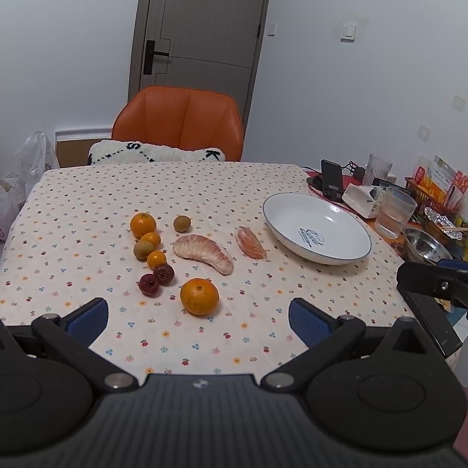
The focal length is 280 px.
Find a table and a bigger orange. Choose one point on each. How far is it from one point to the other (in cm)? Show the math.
Table: pixel (62, 225), depth ~ 40.6 cm
Bigger orange: pixel (143, 225), depth ~ 39.1 cm
Gap in the image plane ~ 14.2 cm
Depth gap = 40.6 - 39.1 = 1.5 cm
Distance = sqrt(gap in the image plane**2 + depth gap**2) = sqrt(14.2**2 + 1.5**2) = 14.3 cm
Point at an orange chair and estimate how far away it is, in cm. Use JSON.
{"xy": [178, 125], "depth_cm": 96.4}
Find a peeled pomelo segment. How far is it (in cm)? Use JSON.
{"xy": [204, 254], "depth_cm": 37.7}
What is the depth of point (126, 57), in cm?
142.3
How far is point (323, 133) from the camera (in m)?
1.252
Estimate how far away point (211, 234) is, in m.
0.438
